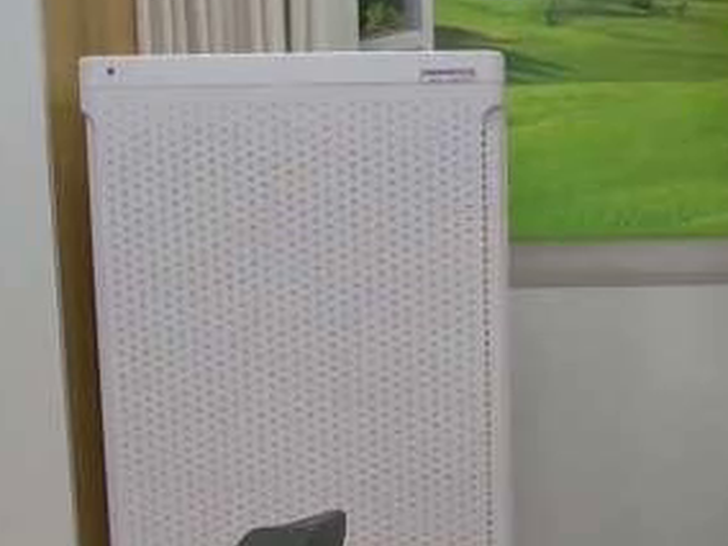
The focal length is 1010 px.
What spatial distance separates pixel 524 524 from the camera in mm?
1879

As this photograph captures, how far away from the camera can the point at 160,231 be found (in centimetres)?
138.7

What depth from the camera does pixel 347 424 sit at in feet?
4.499

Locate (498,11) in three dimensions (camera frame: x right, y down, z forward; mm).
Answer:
(241, -464, 1791)

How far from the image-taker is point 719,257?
1765 millimetres

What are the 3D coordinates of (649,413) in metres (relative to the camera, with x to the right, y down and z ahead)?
(0.530, 0.263, 1.817)

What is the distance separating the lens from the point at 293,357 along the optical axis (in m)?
1.375

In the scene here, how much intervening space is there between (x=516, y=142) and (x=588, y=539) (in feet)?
2.487

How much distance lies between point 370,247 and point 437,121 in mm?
186

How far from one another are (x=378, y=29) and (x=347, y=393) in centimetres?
75.5

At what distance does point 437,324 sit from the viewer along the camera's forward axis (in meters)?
1.340

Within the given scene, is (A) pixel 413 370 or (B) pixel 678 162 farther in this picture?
(B) pixel 678 162

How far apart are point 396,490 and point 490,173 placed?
0.446 meters

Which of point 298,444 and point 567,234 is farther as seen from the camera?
point 567,234

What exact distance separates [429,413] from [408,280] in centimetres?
18.1

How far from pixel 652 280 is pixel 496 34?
52.4 centimetres

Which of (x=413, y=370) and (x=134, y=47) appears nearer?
(x=413, y=370)

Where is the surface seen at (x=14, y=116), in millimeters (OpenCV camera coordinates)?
(-457, -206, 1432)

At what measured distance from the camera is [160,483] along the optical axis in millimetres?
1423

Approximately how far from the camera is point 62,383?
4.790 feet

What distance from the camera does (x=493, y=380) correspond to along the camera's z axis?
132.8 cm
